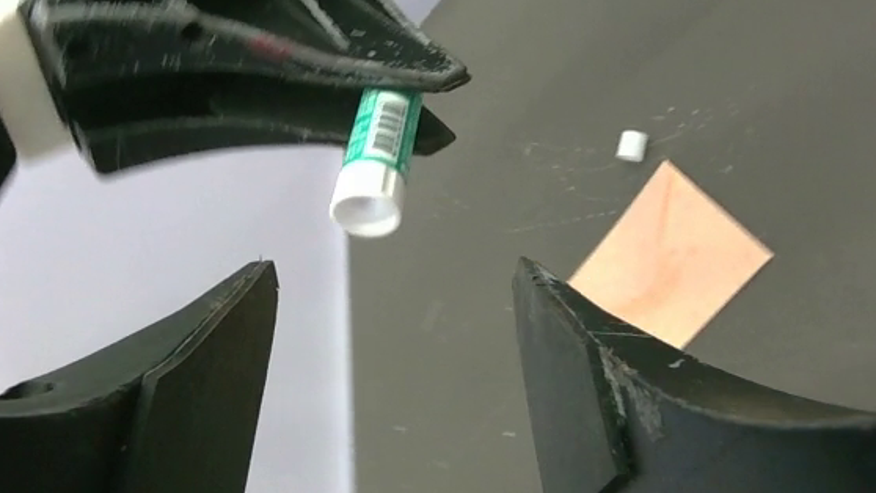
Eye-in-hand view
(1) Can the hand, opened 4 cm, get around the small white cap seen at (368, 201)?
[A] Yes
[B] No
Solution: [A]
